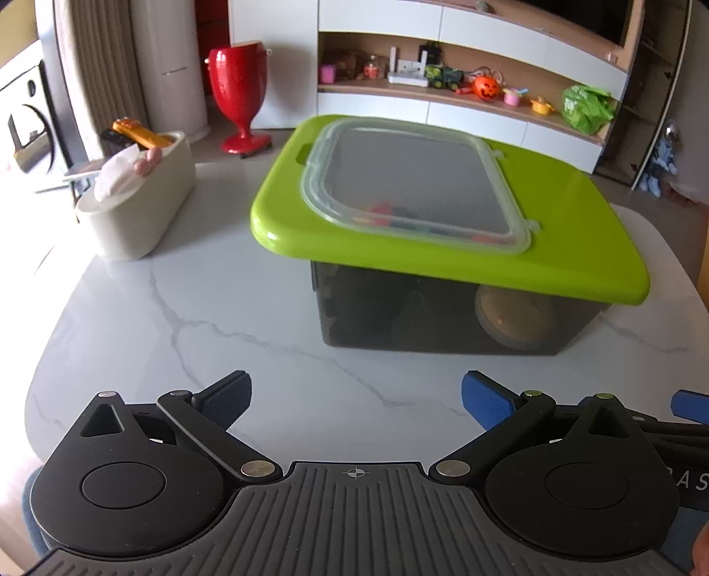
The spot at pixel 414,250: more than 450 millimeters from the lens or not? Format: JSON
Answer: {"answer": false}
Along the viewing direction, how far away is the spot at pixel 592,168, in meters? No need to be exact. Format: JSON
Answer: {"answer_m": 1.74}
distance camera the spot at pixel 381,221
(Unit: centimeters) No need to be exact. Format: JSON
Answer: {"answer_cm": 24}
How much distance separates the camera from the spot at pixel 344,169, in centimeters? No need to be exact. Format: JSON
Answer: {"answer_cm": 28}
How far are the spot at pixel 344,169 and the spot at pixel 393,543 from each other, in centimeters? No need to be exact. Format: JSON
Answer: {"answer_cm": 29}
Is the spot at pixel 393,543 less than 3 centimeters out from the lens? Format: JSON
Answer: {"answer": false}
